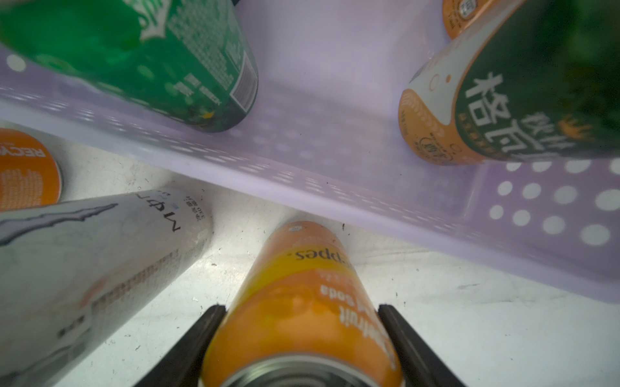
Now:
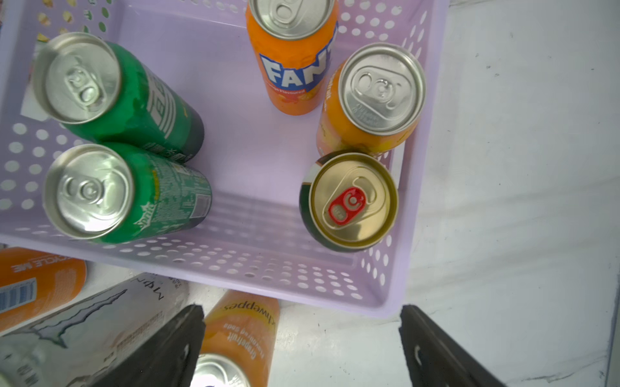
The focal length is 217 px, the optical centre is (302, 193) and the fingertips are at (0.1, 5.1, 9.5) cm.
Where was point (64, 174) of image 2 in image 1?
out of view
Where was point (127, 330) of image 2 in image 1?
[115, 274]
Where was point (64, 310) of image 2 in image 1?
out of view
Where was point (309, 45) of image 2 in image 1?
out of view
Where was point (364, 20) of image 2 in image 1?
out of view
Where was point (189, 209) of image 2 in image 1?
[233, 71]
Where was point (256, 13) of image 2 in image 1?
out of view
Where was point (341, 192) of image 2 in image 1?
out of view
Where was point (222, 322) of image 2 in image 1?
[312, 281]
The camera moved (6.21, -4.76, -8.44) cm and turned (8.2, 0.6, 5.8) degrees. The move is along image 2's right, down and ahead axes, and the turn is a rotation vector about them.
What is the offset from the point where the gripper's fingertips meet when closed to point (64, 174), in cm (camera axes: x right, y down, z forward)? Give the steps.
Match in image 1: out of view, so can't triangulate
Estimated depth ≈ 13.3 cm
Right of the camera = (x − centre x) × depth / focal length = (64 − 302) × 13.3 / 217 = -14.6 cm
Down from the camera = (y − centre y) × depth / focal length = (174 − 193) × 13.3 / 217 = -1.2 cm
Offset = (right, down, depth) − fingertips = (-14.6, -1.2, 13.3) − (0.1, 5.1, 9.5) = (-14.7, -6.3, 3.8) cm
Is that point where the fingertips would close? no
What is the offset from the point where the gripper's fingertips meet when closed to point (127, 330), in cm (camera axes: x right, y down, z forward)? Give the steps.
Match in image 1: (115, 274)
Lens distortion: small
With the camera's turn undone = (115, 274) rotated by (-8.2, -0.6, -5.8) degrees = (108, 333)
Shift in x = 108 − 127 = -19 px
Pixels from centre = 108 − 302 = -194 px
Depth = (focal length × move right − pixels from centre × move ahead) / shift = (217 × 6.21 − (-194) × (-8.44)) / (-19) = (1347.57 − 1637.36) / (-19) = -289.79 / (-19) = 15.3 cm
Right of the camera ≈ -12.4 cm
Down from the camera ≈ 9.0 cm
Offset = (right, down, depth) − fingertips = (-12.4, 9.0, 15.3) − (0.1, 5.1, 9.5) = (-12.5, 3.9, 5.8) cm
Is that point where the fingertips would close? no
